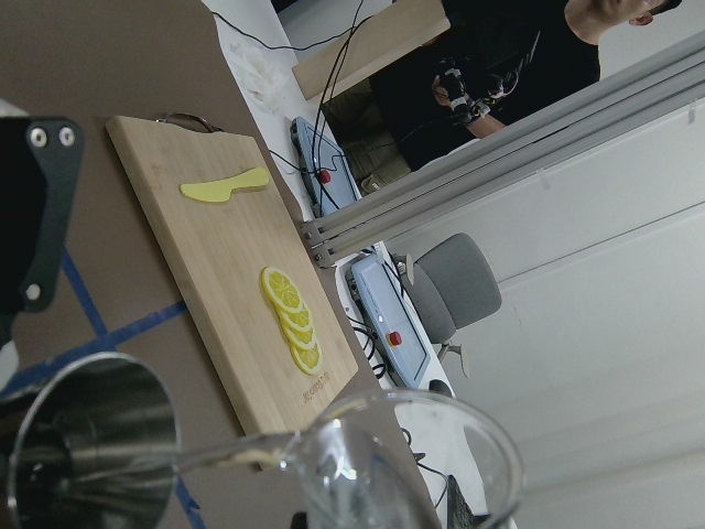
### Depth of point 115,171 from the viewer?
The camera is 1.4 feet from point 115,171.

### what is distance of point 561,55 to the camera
5.0 feet.

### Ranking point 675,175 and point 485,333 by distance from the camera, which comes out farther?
Point 485,333 sits farther back.

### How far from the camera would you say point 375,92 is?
Roughly 5.1 feet.

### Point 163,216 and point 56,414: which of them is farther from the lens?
I think point 163,216.

